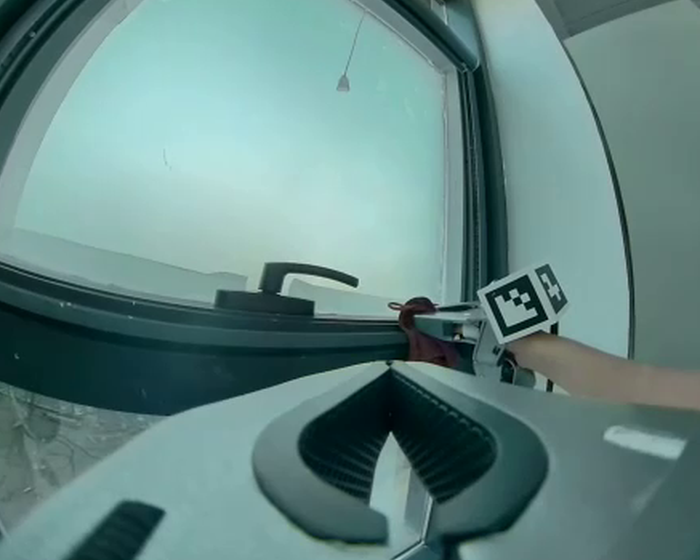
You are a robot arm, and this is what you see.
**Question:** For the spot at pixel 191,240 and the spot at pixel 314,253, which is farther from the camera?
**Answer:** the spot at pixel 314,253

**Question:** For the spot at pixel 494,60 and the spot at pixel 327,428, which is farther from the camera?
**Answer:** the spot at pixel 494,60

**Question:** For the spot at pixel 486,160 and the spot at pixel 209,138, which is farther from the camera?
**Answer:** the spot at pixel 486,160

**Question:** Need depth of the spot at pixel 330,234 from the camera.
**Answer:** 0.372 meters

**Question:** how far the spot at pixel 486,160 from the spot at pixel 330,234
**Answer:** 0.465 meters

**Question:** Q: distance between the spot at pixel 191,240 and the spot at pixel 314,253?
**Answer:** 0.165 meters

